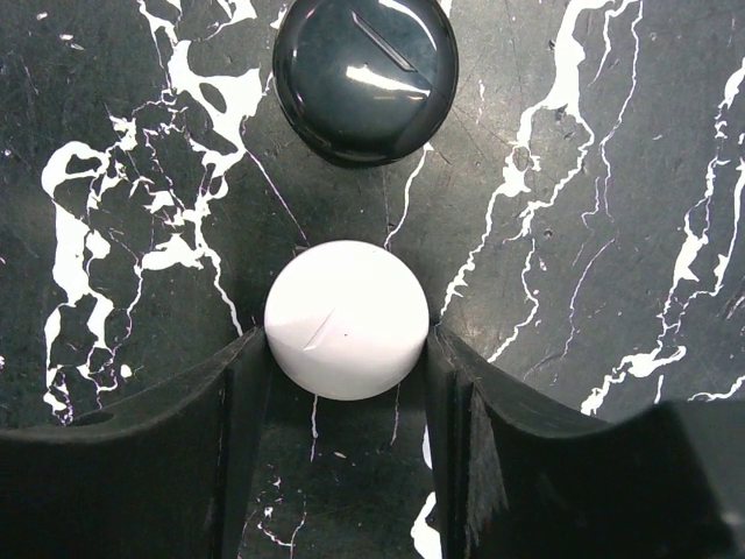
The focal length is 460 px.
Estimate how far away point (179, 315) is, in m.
0.15
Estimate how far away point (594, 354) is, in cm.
15.8
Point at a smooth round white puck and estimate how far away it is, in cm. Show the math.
Location: (345, 315)
Edges: (273, 284), (418, 356)
Size in pixels = sqrt((418 - 273)**2 + (356 - 284)**2) = 162 px
True size ~ 4.7 cm
Distance = focal length * true size / size in pixels = 460 * 4.7 / 162 = 13.3 cm
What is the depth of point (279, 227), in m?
0.14
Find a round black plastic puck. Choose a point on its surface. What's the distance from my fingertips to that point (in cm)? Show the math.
Where the fingertips would meet: at (348, 335), depth ~ 14.9 cm
Round black plastic puck: at (366, 69), depth ~ 11.5 cm
Forward = object depth - fingertip depth = 11.5 - 14.9 = -3.4 cm
Right of the fingertips ~ 0.6 cm
Down from the fingertips ~ -7.1 cm
Total distance = sqrt(forward**2 + right**2 + down**2) = sqrt((-3.4)**2 + 0.6**2 + (-7.1)**2) = 7.9 cm
